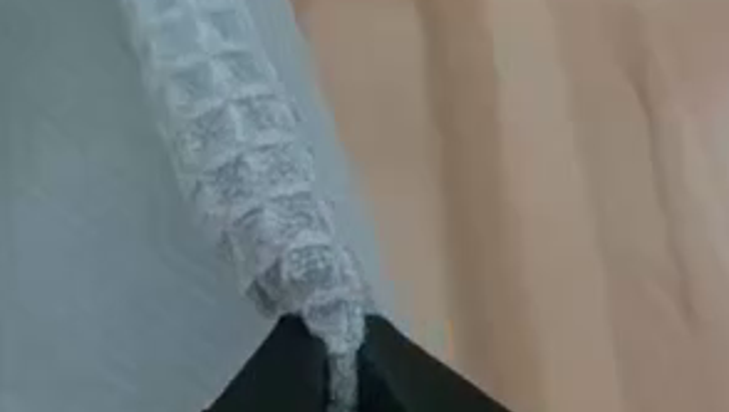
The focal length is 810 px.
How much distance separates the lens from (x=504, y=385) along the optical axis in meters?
0.212

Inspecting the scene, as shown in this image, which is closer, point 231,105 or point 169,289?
point 231,105

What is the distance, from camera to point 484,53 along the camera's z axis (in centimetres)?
25.5

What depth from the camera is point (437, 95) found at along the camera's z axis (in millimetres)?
244

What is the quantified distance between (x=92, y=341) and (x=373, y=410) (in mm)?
120

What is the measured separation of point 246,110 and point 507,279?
12.9cm

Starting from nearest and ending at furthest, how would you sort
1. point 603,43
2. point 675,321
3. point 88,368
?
point 88,368
point 675,321
point 603,43

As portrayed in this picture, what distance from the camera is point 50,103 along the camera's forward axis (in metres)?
0.209

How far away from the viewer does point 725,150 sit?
264mm

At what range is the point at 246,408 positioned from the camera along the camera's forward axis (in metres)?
0.076

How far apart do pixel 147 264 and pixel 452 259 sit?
8.2 cm

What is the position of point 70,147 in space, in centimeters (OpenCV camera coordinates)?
(-7.8, -1.6, 20.6)

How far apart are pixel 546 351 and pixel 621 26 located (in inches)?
4.58

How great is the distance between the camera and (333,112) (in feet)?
0.759

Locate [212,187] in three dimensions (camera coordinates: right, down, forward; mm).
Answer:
(-21, -3, 110)

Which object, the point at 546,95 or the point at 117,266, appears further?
the point at 546,95

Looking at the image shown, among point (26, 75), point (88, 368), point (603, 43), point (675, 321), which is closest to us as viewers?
point (88, 368)

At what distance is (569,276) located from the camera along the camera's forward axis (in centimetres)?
23.0

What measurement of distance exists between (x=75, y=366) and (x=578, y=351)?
131 millimetres

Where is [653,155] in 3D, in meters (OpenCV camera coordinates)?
(0.086, -0.015, 0.256)

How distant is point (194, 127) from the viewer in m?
0.113

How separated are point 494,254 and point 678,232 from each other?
0.059m

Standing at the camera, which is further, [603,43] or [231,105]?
[603,43]
